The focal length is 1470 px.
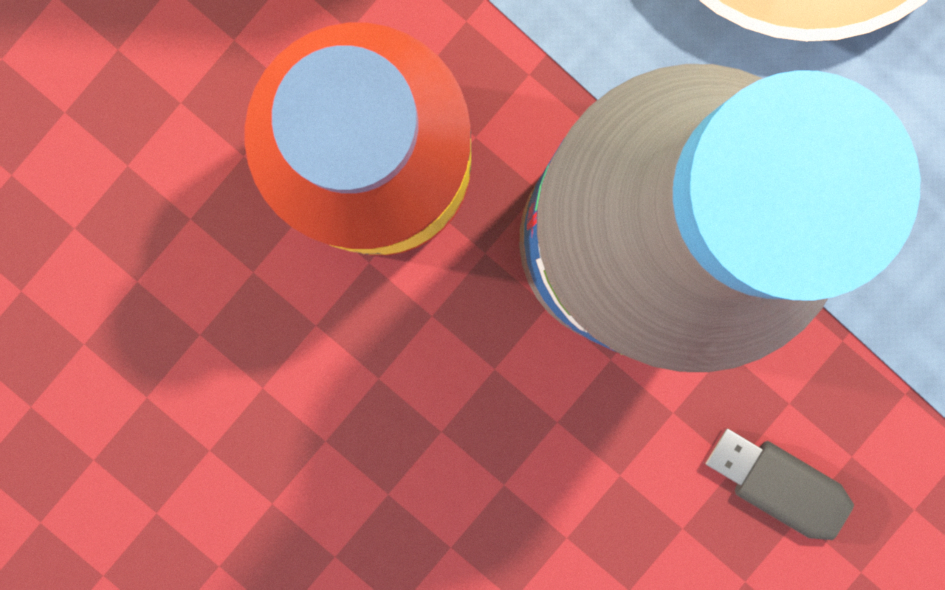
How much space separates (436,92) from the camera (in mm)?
331

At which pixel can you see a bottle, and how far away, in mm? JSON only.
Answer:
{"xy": [717, 212], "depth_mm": 192}

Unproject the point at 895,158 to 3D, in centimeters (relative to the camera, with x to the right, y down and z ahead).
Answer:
(5.5, -1.8, 19.2)

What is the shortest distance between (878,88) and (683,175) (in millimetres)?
244

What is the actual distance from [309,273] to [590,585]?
0.398ft

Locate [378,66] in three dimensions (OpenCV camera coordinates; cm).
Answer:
(-2.0, -4.8, 30.5)

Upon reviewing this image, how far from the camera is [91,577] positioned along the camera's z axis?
0.424 meters

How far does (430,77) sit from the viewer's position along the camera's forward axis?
33.2 cm

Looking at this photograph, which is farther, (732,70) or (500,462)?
(500,462)

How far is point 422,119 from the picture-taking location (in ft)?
1.060

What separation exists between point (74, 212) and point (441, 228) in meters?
0.108

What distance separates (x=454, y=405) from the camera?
42.4cm

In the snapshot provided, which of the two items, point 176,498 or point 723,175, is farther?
point 176,498

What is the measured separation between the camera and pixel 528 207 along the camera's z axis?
368 millimetres

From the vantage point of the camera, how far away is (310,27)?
1.389 ft

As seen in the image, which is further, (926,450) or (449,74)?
(926,450)

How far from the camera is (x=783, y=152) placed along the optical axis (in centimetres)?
19.2

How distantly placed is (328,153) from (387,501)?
0.149 m
